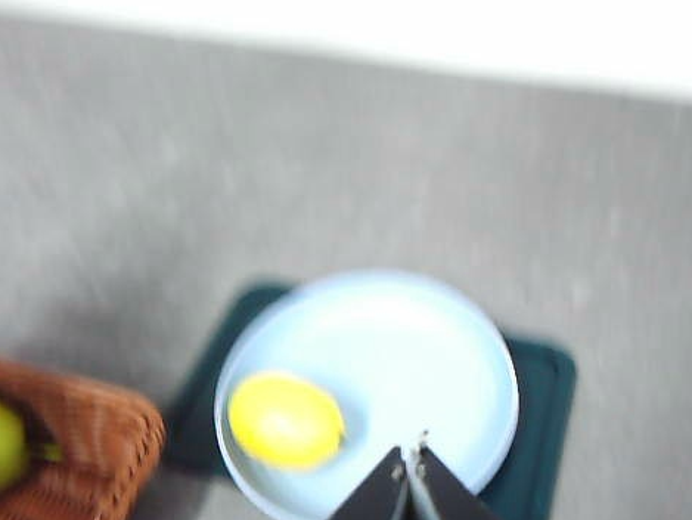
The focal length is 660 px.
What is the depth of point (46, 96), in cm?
71.6
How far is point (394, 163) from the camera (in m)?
0.624
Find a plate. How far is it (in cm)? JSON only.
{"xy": [399, 352], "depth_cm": 47.6}
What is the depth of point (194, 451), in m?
0.447
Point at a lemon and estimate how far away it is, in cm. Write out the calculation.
Location: (285, 420)
Edges: (227, 401), (341, 443)
Apparent size = √((341 − 227)² + (443 − 401)²) = 121 px
Physical size ≈ 7.5 cm
Depth = focal length × physical size ÷ apparent size = 660 × 7.5 ÷ 121 = 40.9 cm
